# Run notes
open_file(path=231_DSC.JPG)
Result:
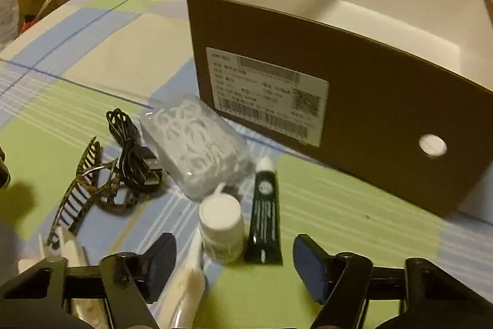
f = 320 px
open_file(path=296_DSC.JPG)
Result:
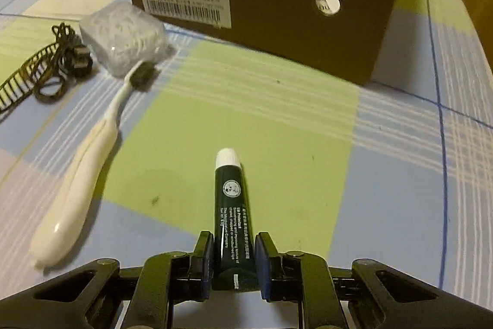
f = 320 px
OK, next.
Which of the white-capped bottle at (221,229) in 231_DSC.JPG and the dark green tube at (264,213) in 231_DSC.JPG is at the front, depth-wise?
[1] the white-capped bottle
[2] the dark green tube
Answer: 1
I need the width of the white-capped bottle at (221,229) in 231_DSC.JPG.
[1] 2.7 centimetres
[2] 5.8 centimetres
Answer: 1
